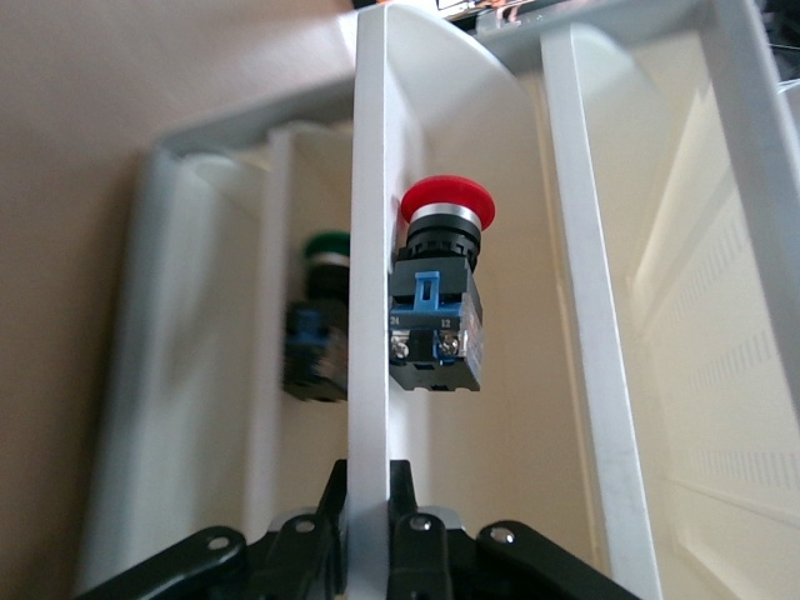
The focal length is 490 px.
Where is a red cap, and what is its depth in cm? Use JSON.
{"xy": [440, 188], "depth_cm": 17.2}
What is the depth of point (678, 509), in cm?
37.4
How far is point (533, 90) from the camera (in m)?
0.21
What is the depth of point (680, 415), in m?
0.35
